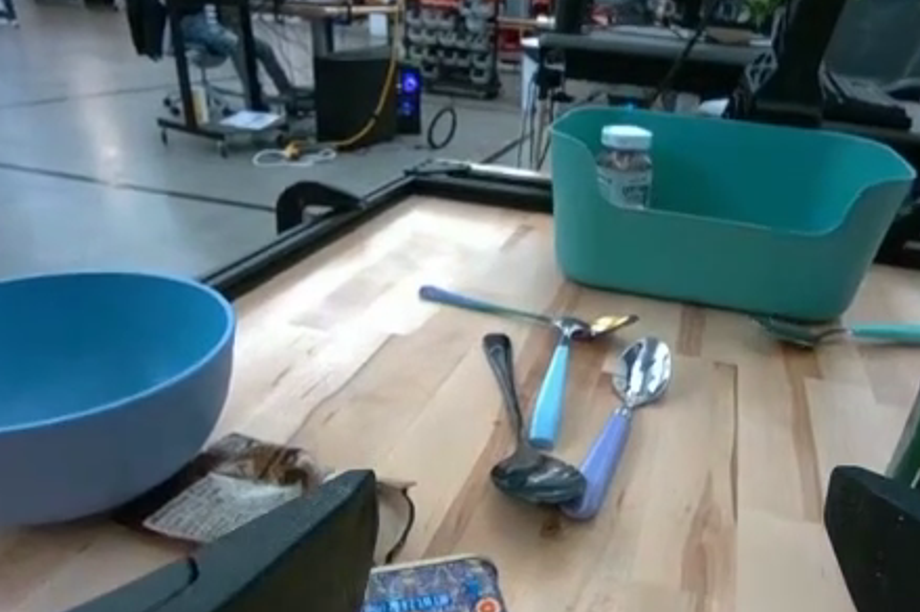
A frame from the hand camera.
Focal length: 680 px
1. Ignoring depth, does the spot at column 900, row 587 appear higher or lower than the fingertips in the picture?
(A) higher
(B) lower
B
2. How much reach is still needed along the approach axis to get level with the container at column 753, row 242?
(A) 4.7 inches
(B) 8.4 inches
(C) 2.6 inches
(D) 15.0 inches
D
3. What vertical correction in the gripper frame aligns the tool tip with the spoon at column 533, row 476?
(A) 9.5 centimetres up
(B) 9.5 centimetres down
B
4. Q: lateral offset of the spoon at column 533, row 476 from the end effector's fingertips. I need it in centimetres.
1.5 centimetres left
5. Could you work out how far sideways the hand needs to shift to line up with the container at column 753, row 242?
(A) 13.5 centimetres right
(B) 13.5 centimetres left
A
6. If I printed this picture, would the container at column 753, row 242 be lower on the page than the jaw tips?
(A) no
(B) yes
A
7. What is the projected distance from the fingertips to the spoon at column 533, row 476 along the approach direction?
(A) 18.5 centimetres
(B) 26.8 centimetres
A
